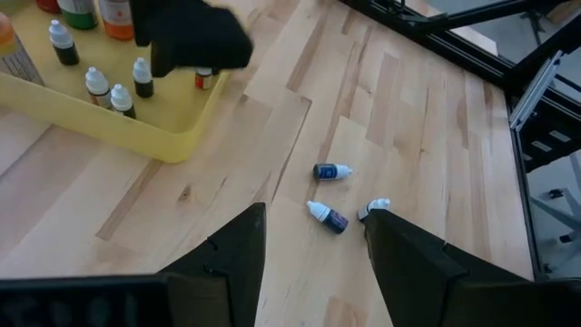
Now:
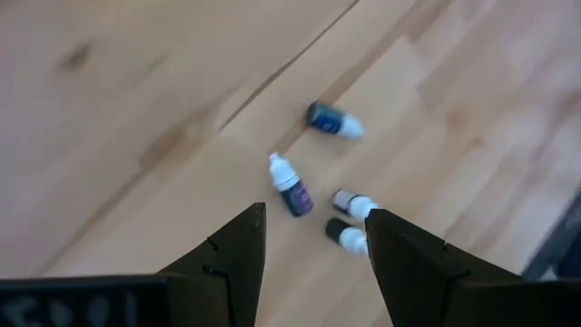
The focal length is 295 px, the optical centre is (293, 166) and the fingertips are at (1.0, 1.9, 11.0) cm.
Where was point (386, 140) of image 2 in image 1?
[367, 170]
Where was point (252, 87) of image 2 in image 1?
[278, 172]
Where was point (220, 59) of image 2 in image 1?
[255, 165]
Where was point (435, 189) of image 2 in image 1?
[417, 188]
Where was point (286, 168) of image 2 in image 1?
[319, 206]
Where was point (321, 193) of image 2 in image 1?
[349, 214]
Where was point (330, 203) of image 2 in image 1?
[358, 219]
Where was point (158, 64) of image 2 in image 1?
[226, 178]
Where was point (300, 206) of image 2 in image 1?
[340, 224]
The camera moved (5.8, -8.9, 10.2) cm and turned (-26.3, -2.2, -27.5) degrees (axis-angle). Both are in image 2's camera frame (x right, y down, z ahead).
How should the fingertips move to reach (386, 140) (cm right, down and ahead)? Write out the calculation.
Same point in image 1: (367, 170)
Lens distortion: small
With the camera's turn undone = (367, 170) rotated by (26.3, 2.2, 27.5) degrees = (408, 72)
Disparity in y = 72 - 140 = -68 px
Pixels from centre = 72 - 166 = -94 px
Depth = (focal length * move down - pixels from centre * move ahead) / disparity = (295 * (-8.9) - (-94) * 10.2) / (-68) = (-2625.5 - (-958.8)) / (-68) = -1666.7 / (-68) = 24.5 cm
Right of the camera = (x - centre x) * depth / focal length = (386 - 293) * 24.5 / 295 = 7.7 cm
Down from the camera = (y - centre y) * depth / focal length = (140 - 166) * 24.5 / 295 = -2.2 cm
From the fingertips = (right, down, depth) - fingertips = (7.7, -2.2, 24.5) - (1.0, 1.9, 11.0) = (6.7, -4.1, 13.5) cm
Between the fingers? no
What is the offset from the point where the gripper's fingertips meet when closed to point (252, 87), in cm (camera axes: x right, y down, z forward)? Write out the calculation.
Same point in image 1: (278, 172)
Lens distortion: small
With the camera's turn undone = (278, 172) rotated by (26.3, 2.2, 27.5) degrees = (322, 27)
Disparity in x = 322 - 252 = 70 px
Pixels from centre = 322 - 293 = 29 px
Depth = (focal length * move right - pixels from centre * move ahead) / disparity = (295 * 5.8 - 29 * 10.2) / 70 = (1711 - 295.8) / 70 = 1415.2 / 70 = 20.2 cm
Right of the camera = (x - centre x) * depth / focal length = (252 - 293) * 20.2 / 295 = -2.8 cm
Down from the camera = (y - centre y) * depth / focal length = (87 - 166) * 20.2 / 295 = -5.4 cm
From the fingertips = (right, down, depth) - fingertips = (-2.8, -5.4, 20.2) - (1.0, 1.9, 11.0) = (-3.8, -7.3, 9.2) cm
Between the fingers? no
